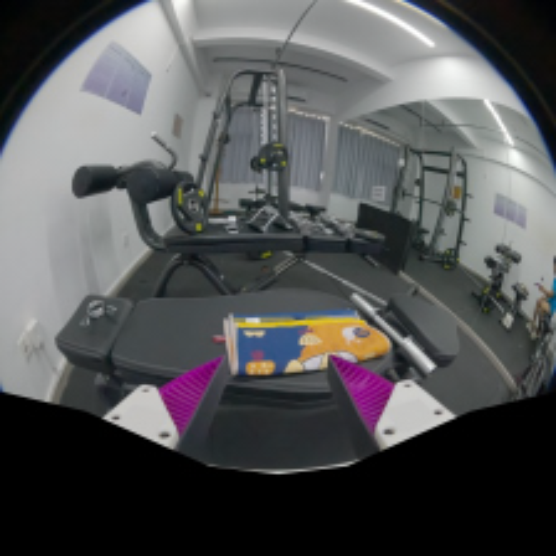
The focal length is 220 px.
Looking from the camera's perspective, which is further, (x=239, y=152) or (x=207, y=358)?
(x=239, y=152)

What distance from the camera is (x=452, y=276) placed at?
284.0 cm

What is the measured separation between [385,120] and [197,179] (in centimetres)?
484.8

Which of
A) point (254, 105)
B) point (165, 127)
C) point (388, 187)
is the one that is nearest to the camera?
point (165, 127)

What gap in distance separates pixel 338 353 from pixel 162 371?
0.364 m

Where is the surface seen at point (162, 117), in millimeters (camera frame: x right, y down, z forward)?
(-1286, -1769, 1631)

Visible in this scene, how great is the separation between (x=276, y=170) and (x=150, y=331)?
86.85 inches

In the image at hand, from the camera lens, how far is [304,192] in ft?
15.920

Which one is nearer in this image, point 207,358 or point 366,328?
point 207,358

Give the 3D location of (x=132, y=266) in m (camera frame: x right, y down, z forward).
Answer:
(-1.343, -0.095, 1.679)

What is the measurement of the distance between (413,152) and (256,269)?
4780 mm

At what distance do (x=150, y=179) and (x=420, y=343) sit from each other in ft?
3.402

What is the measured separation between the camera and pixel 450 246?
3670 mm

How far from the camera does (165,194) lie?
0.743 m

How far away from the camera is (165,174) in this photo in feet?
2.229

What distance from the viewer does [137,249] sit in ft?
5.838

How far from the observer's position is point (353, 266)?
8.269ft

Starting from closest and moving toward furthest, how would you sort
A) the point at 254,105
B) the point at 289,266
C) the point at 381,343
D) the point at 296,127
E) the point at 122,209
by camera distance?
the point at 381,343
the point at 289,266
the point at 122,209
the point at 254,105
the point at 296,127

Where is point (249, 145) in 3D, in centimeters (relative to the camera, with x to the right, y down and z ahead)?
(-62.3, -285.2, 405.5)

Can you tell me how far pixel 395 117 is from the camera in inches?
143.66

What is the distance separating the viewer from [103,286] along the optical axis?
1149 mm

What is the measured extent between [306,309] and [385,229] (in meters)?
2.643

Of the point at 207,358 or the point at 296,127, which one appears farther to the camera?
the point at 296,127
